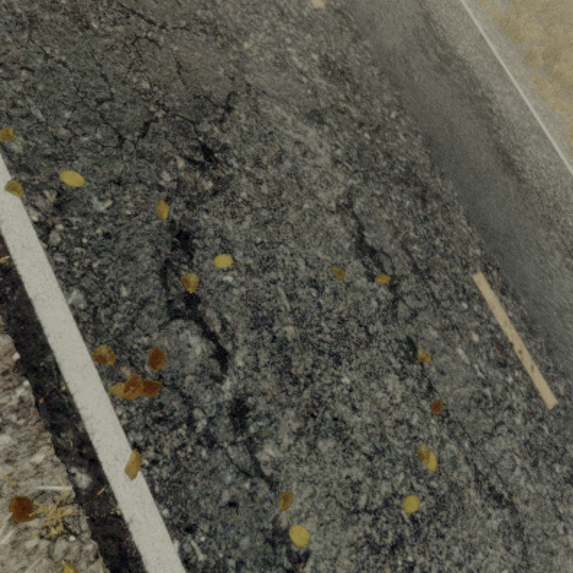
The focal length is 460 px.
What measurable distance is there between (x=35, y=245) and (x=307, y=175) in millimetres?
2193

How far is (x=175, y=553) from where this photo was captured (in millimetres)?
2800

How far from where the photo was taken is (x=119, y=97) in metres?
3.64

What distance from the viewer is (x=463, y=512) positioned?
3598 millimetres

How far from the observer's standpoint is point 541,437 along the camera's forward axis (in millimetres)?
4230

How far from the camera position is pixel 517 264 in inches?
199

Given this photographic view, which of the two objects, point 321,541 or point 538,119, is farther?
point 538,119

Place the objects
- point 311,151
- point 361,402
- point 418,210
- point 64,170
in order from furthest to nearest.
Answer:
1. point 418,210
2. point 311,151
3. point 361,402
4. point 64,170

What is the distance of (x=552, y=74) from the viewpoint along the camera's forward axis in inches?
313

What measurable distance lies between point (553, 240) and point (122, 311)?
17.0 feet

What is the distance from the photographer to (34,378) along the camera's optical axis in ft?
9.48

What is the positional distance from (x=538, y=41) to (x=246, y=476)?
32.0ft

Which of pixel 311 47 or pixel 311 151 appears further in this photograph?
pixel 311 47

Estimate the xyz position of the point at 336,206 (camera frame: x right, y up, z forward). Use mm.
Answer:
(468, 740, 4156)

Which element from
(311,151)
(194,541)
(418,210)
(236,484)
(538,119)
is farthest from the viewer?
(538,119)

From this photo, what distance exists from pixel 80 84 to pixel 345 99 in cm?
251

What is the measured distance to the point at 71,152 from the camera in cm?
335

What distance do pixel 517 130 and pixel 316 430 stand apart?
214 inches

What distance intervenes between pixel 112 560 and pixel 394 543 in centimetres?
183

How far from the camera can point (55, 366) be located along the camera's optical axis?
2.90 meters

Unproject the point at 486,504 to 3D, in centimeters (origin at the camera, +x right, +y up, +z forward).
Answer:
(164, -176, 371)

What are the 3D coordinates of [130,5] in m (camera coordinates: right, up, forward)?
(-1.32, 2.43, 4.00)

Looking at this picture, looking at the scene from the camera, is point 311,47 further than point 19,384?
Yes
